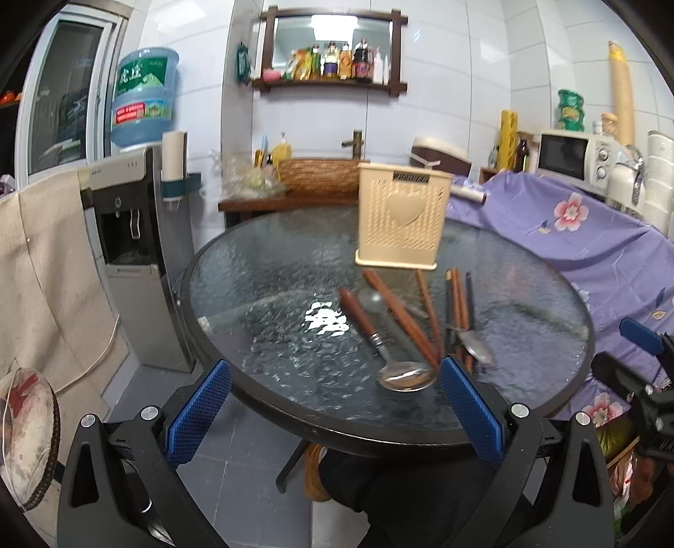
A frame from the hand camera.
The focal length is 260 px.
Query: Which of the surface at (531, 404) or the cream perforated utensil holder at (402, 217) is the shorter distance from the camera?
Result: surface at (531, 404)
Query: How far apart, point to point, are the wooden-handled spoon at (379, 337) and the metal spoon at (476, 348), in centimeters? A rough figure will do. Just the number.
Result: 10
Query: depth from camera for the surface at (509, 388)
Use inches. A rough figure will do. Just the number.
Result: 8
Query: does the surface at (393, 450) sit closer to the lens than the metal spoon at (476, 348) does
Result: Yes.
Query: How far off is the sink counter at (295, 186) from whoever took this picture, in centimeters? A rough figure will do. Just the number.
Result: 93
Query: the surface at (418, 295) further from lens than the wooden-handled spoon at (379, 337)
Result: Yes.
